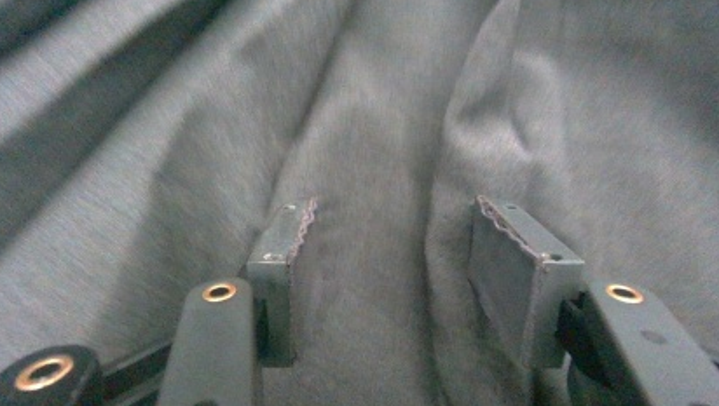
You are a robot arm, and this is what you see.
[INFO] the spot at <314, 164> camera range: 12.9 centimetres
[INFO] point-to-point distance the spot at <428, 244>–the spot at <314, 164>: 4.7 centimetres
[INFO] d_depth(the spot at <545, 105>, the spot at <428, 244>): 2.2 centimetres
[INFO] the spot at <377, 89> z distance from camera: 14.2 centimetres
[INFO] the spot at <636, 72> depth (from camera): 14.3 centimetres
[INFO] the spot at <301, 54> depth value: 14.5 centimetres
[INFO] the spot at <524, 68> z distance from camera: 14.4 centimetres
